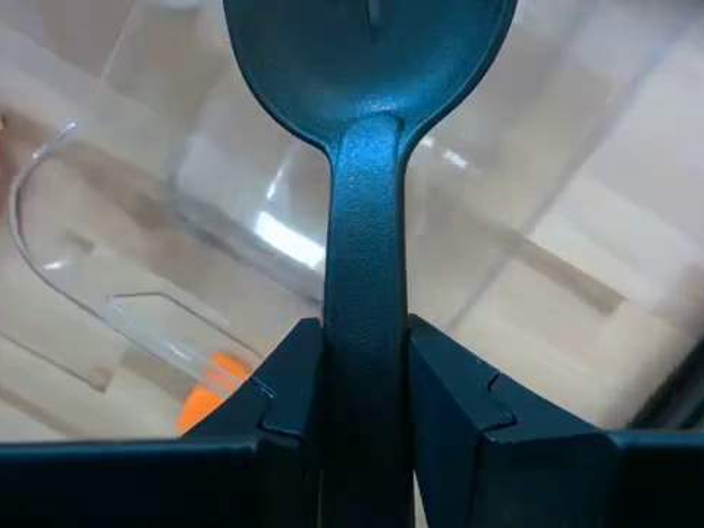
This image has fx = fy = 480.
| the spot at pixel (401, 421) camera range | 0.089 m. |
| real distance the bowl @ (367, 43) to the black spoon @ (367, 88) | 0.011 m. |
| front-most of the spot at pixel (364, 263), the spot at pixel (561, 82) | The spot at pixel (364, 263). |
| deeper of the spot at pixel (11, 342) and the black spoon @ (367, 88) | The spot at pixel (11, 342). |
| depth at the spot at pixel (585, 157) | 0.255 m. |
| the bowl @ (367, 43) distance to camera | 0.113 m. |
